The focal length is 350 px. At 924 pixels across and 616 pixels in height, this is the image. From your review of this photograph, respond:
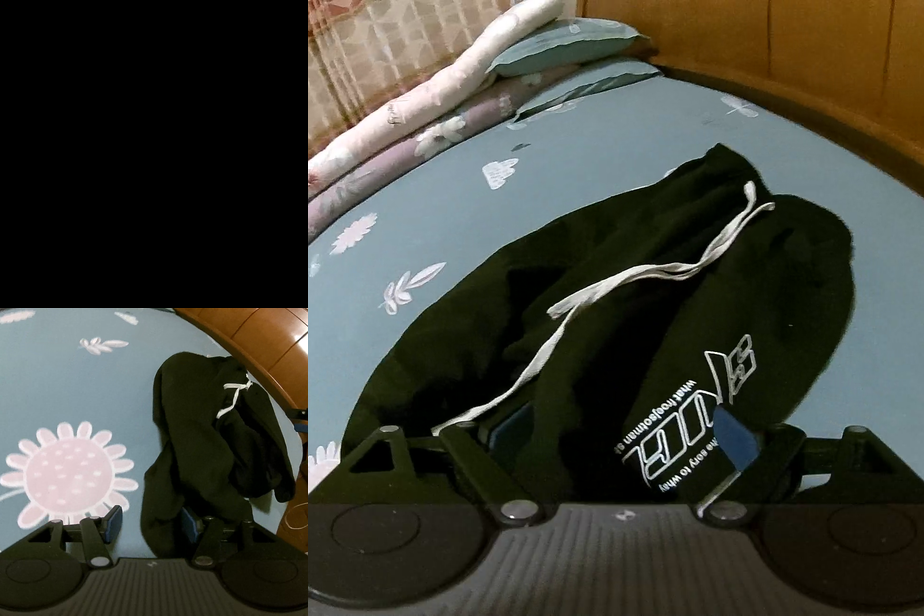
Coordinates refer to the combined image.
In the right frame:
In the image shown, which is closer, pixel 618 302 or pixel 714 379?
pixel 714 379

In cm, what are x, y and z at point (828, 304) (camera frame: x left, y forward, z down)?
(-17.8, 25.8, -0.5)

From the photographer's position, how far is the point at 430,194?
63.6 centimetres

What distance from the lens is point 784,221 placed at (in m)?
0.32

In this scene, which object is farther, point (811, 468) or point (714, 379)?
point (714, 379)

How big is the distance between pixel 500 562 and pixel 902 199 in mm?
559

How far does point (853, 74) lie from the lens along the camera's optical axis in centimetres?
37.0

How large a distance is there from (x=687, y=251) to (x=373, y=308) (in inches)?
17.41

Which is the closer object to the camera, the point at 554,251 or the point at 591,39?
the point at 554,251

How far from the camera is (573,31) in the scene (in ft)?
2.42

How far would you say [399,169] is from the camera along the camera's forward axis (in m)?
0.80

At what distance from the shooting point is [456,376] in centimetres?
26.1

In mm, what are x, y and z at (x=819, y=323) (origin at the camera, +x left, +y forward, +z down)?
(-164, 252, 10)

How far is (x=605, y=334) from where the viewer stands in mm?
250

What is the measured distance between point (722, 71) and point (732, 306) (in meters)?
0.67

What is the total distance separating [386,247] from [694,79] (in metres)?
0.80

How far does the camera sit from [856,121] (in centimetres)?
39.9
